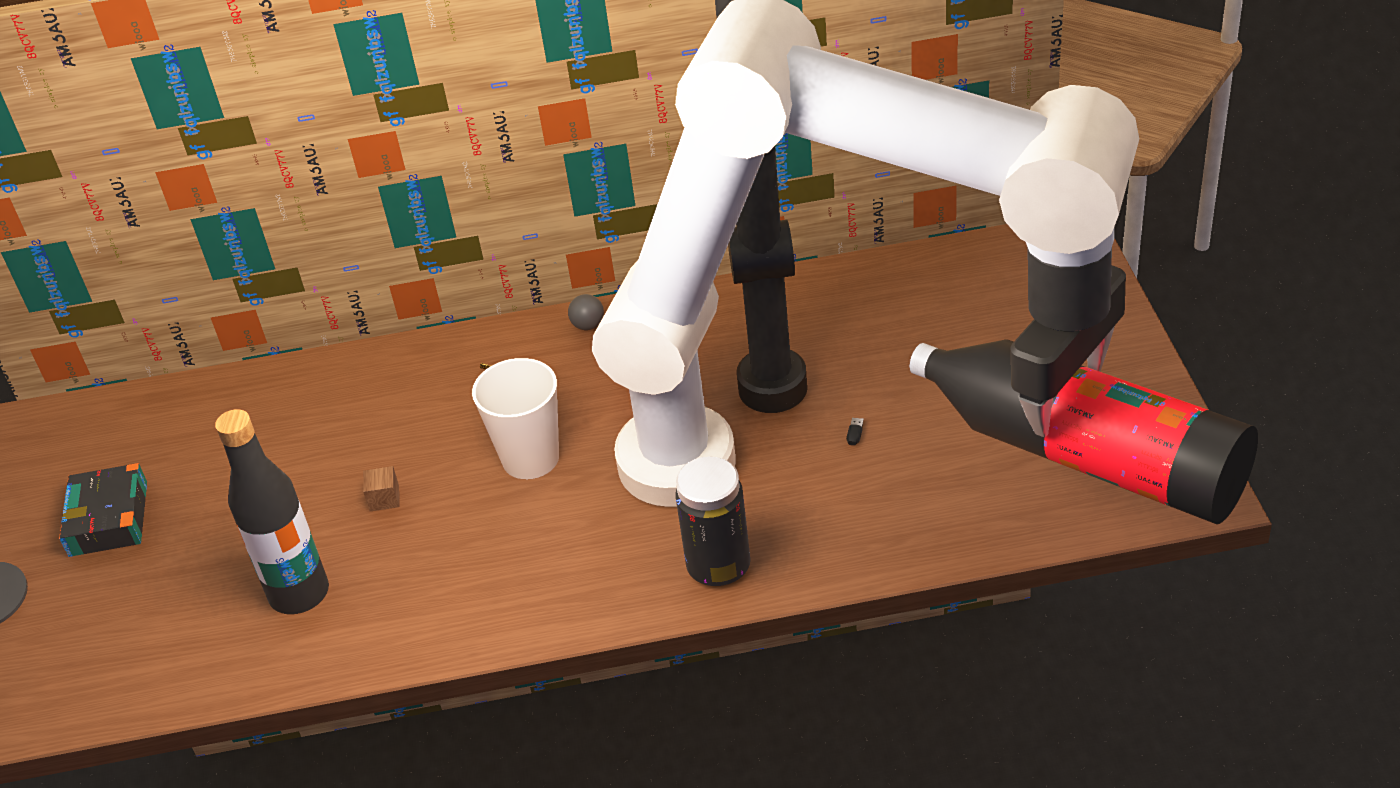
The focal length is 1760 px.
- depth reading for the bottle at [1104, 429]: 149 centimetres.
- estimated 3D distance, the bottle at [1104, 429] to the cup at [526, 432]: 57 centimetres.
- the ball at [585, 312] camera depth: 191 centimetres.
- the plug at [855, 431] range from camera: 177 centimetres.
- depth of the cup at [526, 432]: 172 centimetres.
- the spot at pixel [211, 399] observed depth: 192 centimetres.
